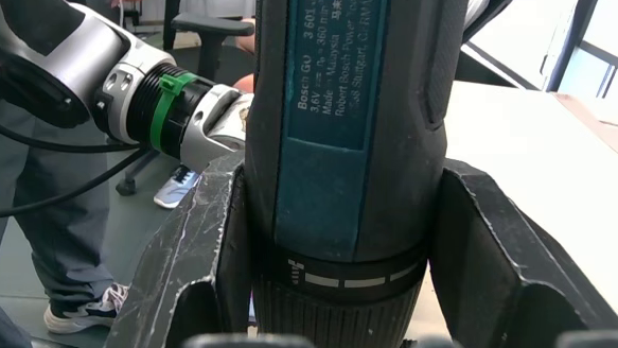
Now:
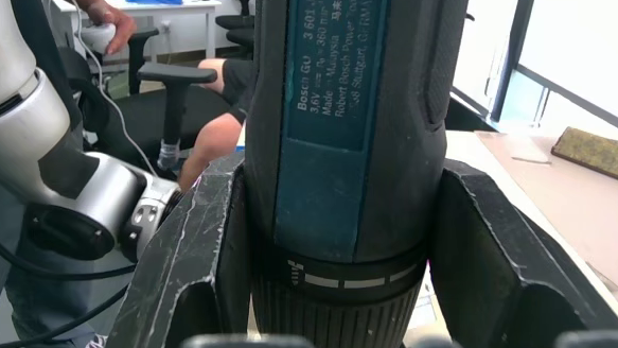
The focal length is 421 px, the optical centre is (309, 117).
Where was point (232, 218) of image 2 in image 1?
on the gripper
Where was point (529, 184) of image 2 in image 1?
out of view
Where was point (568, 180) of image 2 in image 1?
out of view
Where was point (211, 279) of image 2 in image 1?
on the gripper
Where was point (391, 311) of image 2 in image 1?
on the gripper
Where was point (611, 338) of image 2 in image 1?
on the gripper
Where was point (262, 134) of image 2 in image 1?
on the gripper
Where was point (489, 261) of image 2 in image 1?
on the gripper
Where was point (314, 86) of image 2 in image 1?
moved
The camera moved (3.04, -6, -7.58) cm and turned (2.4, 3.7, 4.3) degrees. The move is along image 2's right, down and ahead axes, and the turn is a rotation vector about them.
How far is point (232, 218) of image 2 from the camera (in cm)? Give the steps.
In image 1: it moves with the camera, so can't triangulate
Estimated depth ≈ 6.9 cm
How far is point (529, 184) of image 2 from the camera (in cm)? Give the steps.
In image 1: out of view, so can't triangulate
Estimated depth ≈ 57.5 cm
